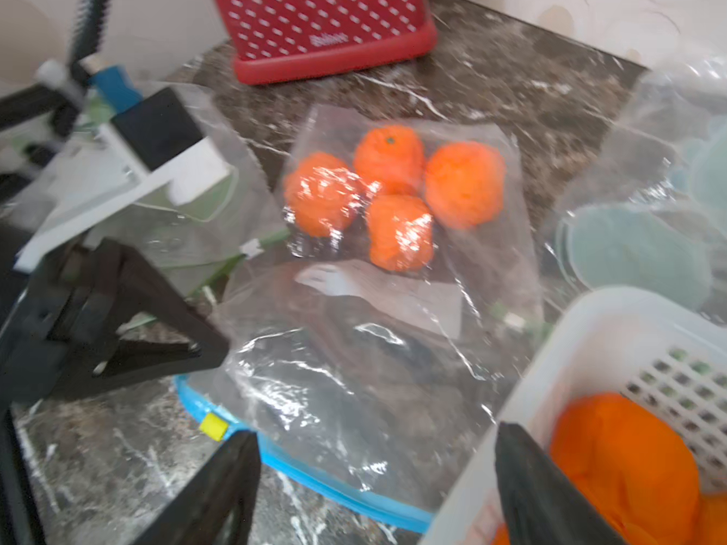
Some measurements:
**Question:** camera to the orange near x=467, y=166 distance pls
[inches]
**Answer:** 12.3

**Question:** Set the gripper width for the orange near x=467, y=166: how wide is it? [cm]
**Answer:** 6.7

